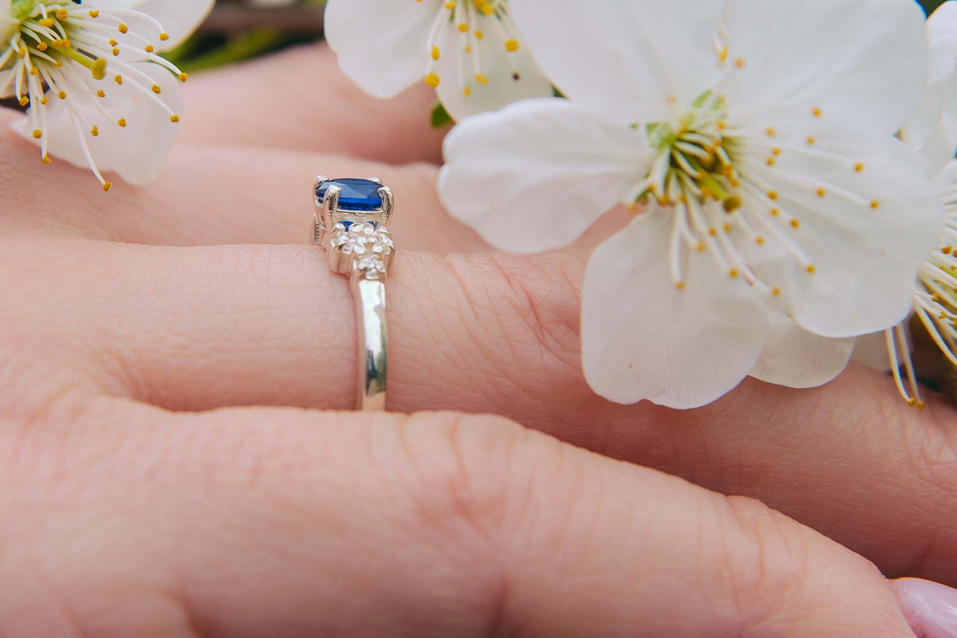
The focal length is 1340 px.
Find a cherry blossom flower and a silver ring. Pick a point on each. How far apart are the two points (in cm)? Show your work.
Cherry blossom flower: at (709, 153), depth ≈ 10.2 cm
Silver ring: at (362, 265), depth ≈ 11.6 cm
Gap across the image ≈ 2.8 cm
Depth gap = 11.6 - 10.2 = 1.4 cm
Total distance = √(gap across the image² + depth gap²) = √(2.8² + 1.4²) = 3.1 cm
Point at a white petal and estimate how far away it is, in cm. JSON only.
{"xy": [623, 9], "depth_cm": 9.7}
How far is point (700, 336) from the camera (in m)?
0.103
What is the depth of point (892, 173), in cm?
10.2
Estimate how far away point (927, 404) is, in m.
0.124
